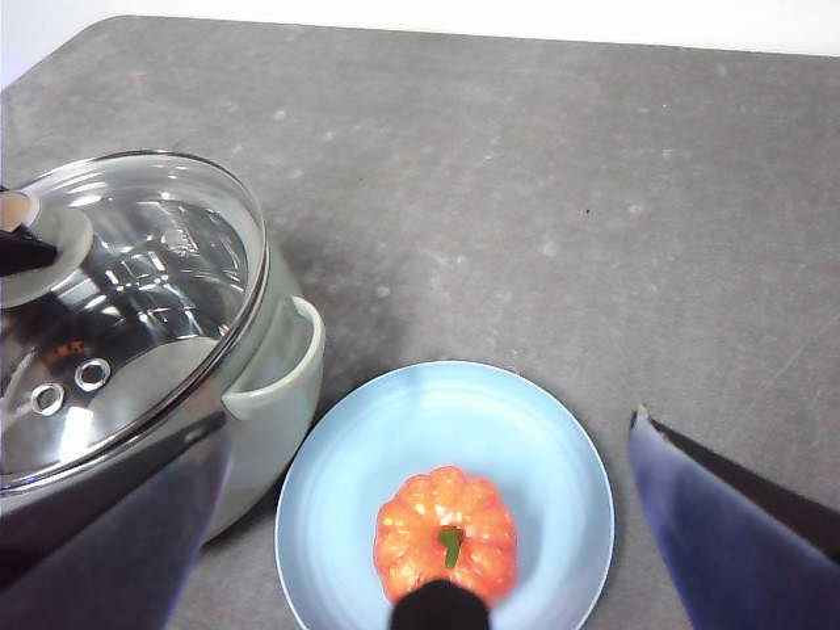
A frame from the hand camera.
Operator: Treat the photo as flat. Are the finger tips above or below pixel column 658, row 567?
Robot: Above
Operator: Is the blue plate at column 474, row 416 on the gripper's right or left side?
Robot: Right
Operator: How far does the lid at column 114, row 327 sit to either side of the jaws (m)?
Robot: Left by 0.228 meters
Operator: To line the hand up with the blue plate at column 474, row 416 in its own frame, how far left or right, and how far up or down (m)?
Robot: Right by 0.031 meters, then down by 0.140 meters
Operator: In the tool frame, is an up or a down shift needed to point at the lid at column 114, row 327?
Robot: Down
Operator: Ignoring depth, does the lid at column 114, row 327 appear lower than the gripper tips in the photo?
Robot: No
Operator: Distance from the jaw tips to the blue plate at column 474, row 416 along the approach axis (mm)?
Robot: 236 millimeters
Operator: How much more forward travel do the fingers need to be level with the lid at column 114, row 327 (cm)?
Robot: 28.2 centimeters
